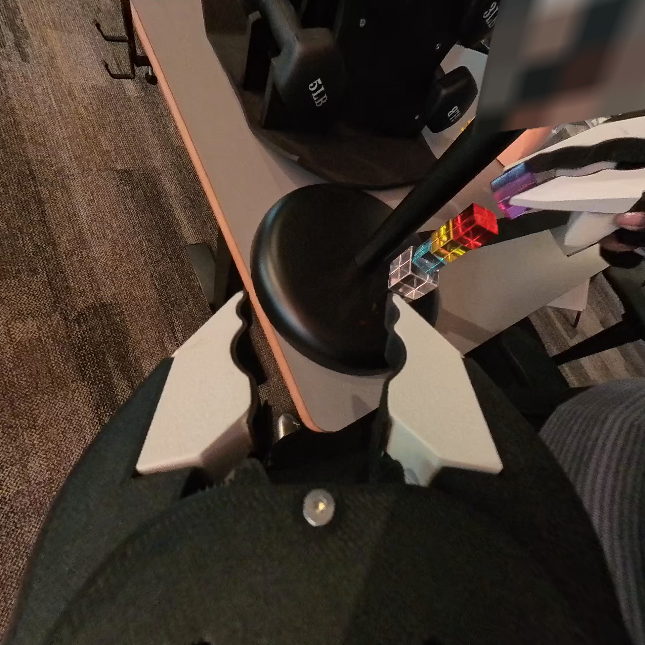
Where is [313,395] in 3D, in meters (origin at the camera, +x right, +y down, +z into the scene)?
(-0.009, 0.073, 0.270)

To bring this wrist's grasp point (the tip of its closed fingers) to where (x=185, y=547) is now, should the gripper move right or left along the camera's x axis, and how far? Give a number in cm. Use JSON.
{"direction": "left", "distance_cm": 2.3}

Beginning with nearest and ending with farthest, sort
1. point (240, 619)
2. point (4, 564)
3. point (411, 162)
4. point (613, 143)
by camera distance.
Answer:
point (240, 619) < point (613, 143) < point (411, 162) < point (4, 564)

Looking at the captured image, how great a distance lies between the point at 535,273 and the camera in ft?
1.716

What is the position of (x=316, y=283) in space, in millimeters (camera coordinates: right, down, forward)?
(-6, -40, 277)

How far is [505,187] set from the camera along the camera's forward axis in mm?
206

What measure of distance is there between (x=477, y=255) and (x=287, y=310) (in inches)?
14.90

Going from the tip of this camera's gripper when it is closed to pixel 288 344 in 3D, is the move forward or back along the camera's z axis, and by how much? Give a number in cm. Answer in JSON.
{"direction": "forward", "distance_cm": 12.5}

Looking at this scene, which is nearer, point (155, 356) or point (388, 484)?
point (388, 484)

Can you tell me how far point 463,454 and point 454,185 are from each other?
19.6cm

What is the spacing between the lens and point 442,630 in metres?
0.038

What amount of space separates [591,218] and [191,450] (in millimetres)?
274

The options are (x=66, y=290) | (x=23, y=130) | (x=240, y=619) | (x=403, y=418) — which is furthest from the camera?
(x=23, y=130)

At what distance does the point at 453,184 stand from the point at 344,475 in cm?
30.9

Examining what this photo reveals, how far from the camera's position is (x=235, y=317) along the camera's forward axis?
4.30 inches

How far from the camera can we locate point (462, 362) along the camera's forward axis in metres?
0.090

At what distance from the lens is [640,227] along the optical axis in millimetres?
186

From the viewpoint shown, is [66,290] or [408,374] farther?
[66,290]

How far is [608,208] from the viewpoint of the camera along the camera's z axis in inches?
6.75

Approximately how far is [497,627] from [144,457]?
0.070 meters

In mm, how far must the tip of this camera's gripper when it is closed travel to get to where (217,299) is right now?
772

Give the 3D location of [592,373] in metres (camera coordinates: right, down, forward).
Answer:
(1.733, 0.325, 1.740)

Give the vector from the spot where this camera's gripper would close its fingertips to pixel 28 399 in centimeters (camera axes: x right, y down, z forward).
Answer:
(-75.2, 21.3, 53.9)

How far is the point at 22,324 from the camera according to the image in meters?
0.738

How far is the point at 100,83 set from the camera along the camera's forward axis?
1085 mm

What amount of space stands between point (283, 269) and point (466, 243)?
0.170m

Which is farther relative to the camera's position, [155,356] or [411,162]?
[155,356]
